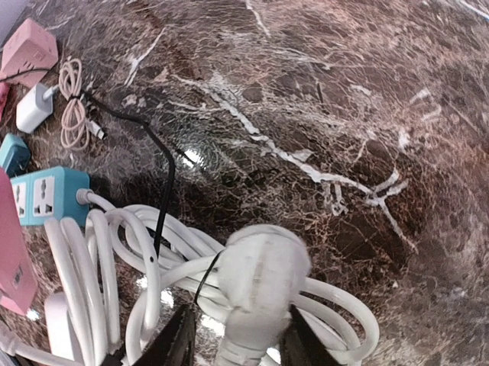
### Would a straight-line move of 20 cm from the gripper's fingertips be too short to reach the pink cube adapter at (31, 49)? Write 1 for yes and 0 for no.
1

### Imagine sliding the blue power strip at (44, 194) to where the pink cube adapter at (31, 49) is: how far left/right, up/down and forward/back does it go, by the camera's axes? Use centimeters.
Left 8.0 cm / up 17.1 cm / forward 3.2 cm.

### Which horizontal direction in the frame should the gripper slide to line up with the grey-white adapter at (34, 108)?
Left.

### For reaching the grey-white adapter at (34, 108), does the blue power strip go up or down in the picture?
Up.

